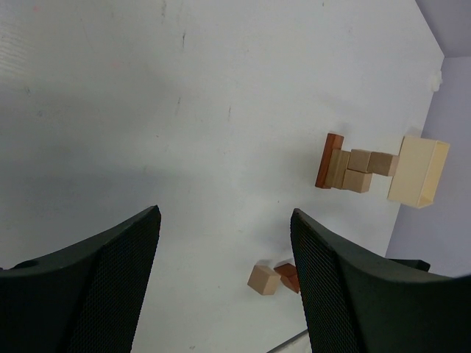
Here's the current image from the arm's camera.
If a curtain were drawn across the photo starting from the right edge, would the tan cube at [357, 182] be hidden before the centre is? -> yes
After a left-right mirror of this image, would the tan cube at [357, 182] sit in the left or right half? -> left
